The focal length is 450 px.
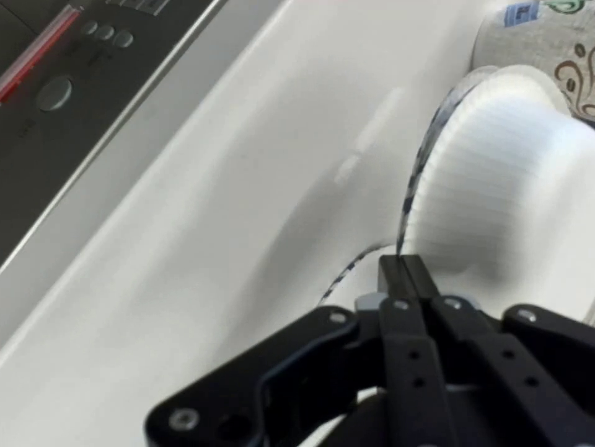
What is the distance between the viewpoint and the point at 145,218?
0.621 ft

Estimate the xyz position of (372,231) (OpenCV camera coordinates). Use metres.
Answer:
(0.052, 0.005, 0.311)

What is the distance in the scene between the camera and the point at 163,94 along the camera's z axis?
0.696ft

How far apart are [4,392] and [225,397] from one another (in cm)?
12.7

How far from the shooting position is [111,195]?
189mm

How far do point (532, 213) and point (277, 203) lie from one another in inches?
4.88

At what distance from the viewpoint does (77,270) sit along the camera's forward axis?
178mm

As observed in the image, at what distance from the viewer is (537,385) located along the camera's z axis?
0.085 m

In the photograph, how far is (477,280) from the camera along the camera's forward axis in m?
0.166

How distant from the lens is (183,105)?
0.654 ft

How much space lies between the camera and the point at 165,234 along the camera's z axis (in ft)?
0.650

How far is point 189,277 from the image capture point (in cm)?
21.5

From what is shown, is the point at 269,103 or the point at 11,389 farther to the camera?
the point at 269,103

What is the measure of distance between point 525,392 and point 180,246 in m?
0.156

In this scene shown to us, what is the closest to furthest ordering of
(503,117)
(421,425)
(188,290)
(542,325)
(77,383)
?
1. (421,425)
2. (542,325)
3. (503,117)
4. (77,383)
5. (188,290)

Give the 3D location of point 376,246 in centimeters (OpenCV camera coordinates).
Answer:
(5.6, 1.7, 32.1)

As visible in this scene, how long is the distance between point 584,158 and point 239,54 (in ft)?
0.482

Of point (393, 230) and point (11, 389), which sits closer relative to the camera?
point (11, 389)

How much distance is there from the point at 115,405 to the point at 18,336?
5.9cm

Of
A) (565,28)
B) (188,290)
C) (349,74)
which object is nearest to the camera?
(188,290)

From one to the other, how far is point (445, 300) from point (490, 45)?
261 mm

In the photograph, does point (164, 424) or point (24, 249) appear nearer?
point (164, 424)

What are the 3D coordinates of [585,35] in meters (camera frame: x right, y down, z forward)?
(0.178, -0.116, 0.274)
